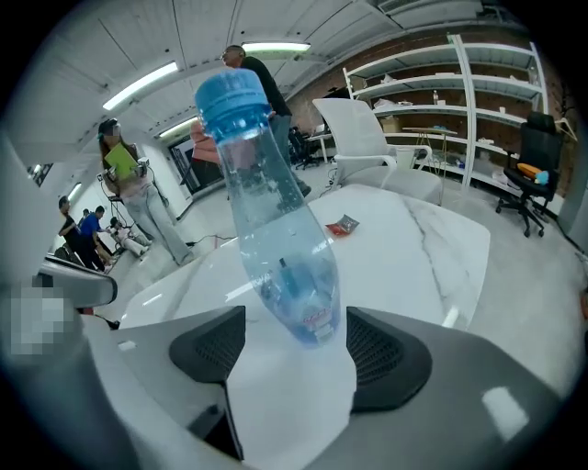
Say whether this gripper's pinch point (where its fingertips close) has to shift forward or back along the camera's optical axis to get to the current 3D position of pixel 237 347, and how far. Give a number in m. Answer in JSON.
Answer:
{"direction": "back", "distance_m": 0.033}

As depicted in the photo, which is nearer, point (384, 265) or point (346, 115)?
point (384, 265)

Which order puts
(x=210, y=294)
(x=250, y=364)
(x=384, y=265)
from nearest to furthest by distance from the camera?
(x=250, y=364) → (x=384, y=265) → (x=210, y=294)

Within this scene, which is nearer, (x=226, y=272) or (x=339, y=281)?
(x=339, y=281)

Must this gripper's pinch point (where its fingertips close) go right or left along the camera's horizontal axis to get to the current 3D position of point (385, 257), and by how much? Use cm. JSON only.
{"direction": "right", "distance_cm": 16.9}

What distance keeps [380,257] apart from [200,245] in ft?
5.84

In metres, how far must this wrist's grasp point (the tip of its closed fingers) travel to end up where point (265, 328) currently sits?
0.11

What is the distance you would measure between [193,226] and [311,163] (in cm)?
334.7

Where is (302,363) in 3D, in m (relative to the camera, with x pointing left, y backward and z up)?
(-0.010, -0.133, -0.149)

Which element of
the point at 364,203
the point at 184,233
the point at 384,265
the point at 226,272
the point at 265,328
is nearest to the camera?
the point at 265,328

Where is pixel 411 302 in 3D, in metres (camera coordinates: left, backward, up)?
(-0.161, -0.148, -0.087)

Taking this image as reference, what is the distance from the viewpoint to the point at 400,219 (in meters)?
0.28

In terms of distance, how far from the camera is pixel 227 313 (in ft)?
0.25

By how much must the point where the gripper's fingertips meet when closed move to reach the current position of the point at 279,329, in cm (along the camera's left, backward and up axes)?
(1.4, -7.0, -7.4)

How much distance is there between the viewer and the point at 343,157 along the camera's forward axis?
533mm

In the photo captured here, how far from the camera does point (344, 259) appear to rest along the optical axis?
247mm

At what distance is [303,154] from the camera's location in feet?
10.74

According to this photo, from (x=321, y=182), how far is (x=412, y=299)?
2223mm

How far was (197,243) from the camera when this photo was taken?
154.9 cm

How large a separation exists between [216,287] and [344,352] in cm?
26.6

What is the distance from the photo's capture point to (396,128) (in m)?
1.59

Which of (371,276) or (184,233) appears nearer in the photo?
(371,276)

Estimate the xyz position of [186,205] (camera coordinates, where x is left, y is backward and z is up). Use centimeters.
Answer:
(361.2, -388.5, 115.1)

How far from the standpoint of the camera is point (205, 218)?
2332mm

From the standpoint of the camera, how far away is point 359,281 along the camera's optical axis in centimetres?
20.3

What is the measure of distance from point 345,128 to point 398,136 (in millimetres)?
2316

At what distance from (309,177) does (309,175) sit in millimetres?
177
